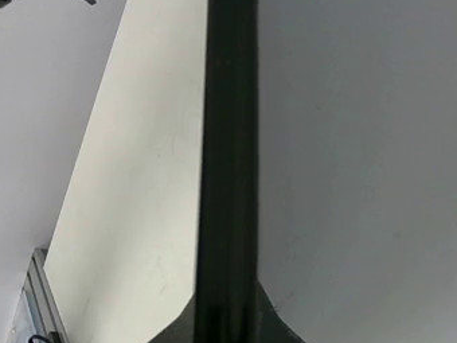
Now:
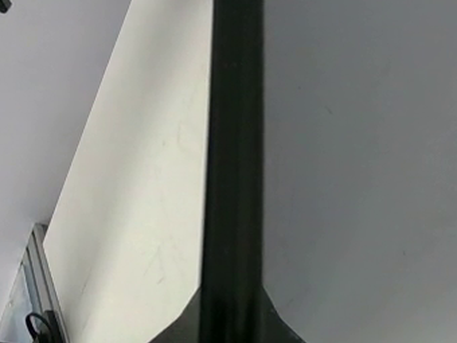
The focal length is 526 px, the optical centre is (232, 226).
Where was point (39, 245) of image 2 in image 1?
[40, 269]
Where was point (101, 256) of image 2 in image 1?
[102, 272]
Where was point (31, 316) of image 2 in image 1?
[34, 338]
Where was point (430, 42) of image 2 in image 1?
[413, 29]
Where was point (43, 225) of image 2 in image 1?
[43, 249]
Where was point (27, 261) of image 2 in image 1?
[29, 286]
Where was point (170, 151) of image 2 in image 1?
[165, 162]
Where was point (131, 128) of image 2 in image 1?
[126, 144]
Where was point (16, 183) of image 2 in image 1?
[15, 208]
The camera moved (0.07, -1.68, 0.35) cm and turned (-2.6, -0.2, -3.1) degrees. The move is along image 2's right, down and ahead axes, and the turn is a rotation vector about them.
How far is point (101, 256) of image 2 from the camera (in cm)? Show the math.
In image 1: (102, 272)
Lens distortion: small
Corrected for the turn = (102, 272) rotated by (2.6, 0.2, 3.1) degrees = (103, 241)
Parallax in y = 241 - 256 = -15 px
Pixels from centre = 241 - 226 = 15 px
Depth = (focal length · move down - pixels from centre · move ahead) / parallax = (526 · (-1.68) - 15 · 0.35) / (-15) = (-883.68 - 5.25) / (-15) = -888.93 / (-15) = 59.3 cm
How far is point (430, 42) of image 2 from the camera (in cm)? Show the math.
In image 1: (413, 29)
Lens distortion: small
Corrected for the turn = (413, 29) rotated by (2.6, 0.2, 3.1) degrees = (430, 11)
Parallax in y = 11 - 42 = -31 px
Pixels from centre = 11 - 226 = -215 px
Depth = (focal length · move down - pixels from centre · move ahead) / parallax = (526 · (-1.68) - (-215) · 0.35) / (-31) = (-883.68 - (-75.25)) / (-31) = -808.43 / (-31) = 26.1 cm
